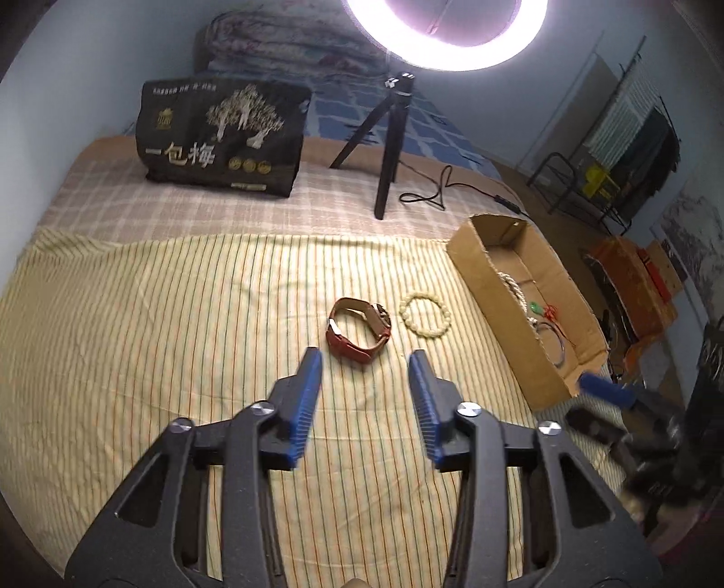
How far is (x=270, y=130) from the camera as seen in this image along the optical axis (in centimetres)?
27.7

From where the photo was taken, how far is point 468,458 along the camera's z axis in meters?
0.064

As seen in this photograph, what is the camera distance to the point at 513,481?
0.208 m

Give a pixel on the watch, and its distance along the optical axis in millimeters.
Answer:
(360, 333), 264 millimeters

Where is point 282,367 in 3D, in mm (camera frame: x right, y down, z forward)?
(-68, 69, 220)

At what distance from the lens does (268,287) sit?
260mm

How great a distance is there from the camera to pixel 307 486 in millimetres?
170

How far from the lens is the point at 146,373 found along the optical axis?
0.172m

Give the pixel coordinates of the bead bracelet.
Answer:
[426, 313]

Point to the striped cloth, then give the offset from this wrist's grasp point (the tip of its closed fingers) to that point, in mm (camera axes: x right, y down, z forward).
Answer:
(181, 317), offset (-163, -6, 82)

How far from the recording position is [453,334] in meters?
0.293

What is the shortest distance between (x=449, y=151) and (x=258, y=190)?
56.8 centimetres

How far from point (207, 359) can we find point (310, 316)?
103 mm

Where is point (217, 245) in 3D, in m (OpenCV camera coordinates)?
(-0.155, -0.043, 0.266)

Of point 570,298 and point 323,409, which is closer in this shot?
point 323,409

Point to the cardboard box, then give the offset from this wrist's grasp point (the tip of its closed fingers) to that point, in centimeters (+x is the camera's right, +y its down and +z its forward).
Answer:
(493, 290), offset (15.0, -3.0, 16.4)

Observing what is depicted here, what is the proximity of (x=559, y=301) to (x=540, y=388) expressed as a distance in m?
0.184

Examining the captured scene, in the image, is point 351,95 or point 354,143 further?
point 351,95

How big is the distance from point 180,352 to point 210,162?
23.0 centimetres

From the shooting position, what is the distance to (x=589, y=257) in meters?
1.316

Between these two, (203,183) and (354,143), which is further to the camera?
(354,143)
